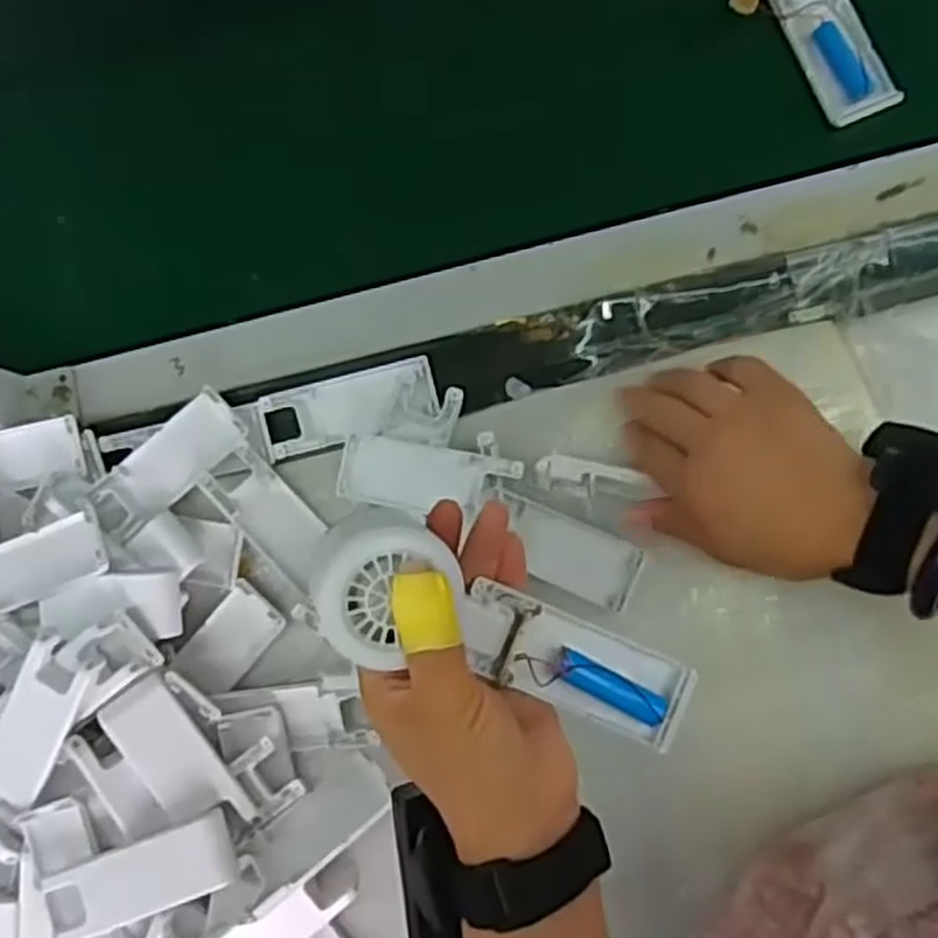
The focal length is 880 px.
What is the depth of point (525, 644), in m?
0.348
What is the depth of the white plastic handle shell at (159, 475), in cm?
53.2
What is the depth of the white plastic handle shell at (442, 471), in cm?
50.3
